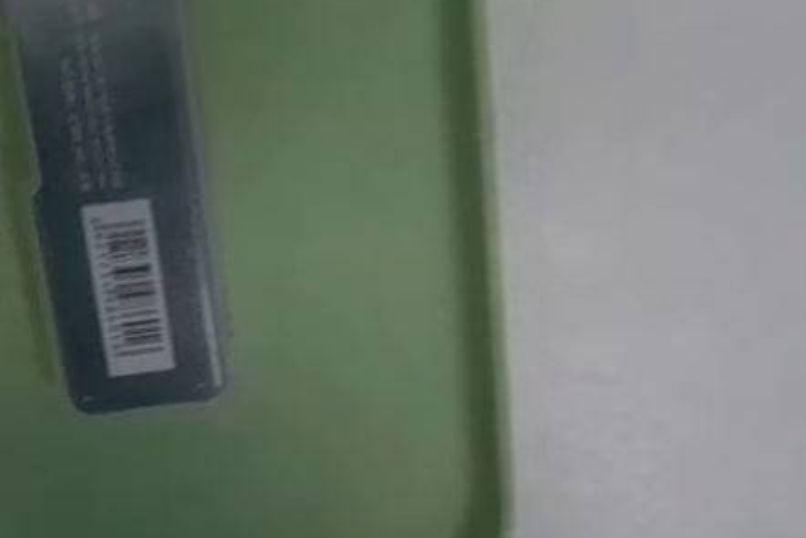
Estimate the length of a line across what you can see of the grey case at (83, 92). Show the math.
Physical span ≈ 3.1 cm
Edges: (21, 100), (188, 79)
Apparent span = √((188 − 21)² + (100 − 79)²) = 168 px
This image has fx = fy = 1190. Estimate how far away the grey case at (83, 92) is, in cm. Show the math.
Distance from the camera = focal length × physical span ÷ apparent span = 1190 × 3.1 ÷ 168 = 22.0 cm
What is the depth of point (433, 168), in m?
0.246
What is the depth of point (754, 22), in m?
0.244
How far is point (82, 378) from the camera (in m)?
0.238
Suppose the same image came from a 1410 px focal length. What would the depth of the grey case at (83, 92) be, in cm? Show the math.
Distance from the camera = focal length × physical span ÷ apparent span = 1410 × 3.1 ÷ 168 = 26.0 cm
